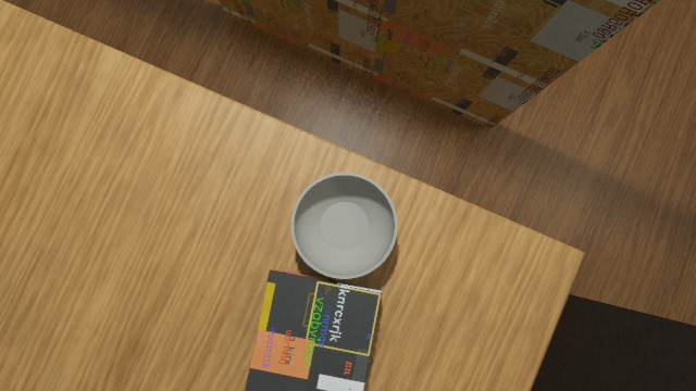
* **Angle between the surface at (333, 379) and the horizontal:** 0 degrees
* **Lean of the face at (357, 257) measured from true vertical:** 52 degrees
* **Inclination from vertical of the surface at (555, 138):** 90 degrees
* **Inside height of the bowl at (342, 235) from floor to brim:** 34 mm
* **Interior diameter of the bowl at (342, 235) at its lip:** 90 mm
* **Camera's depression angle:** 85 degrees
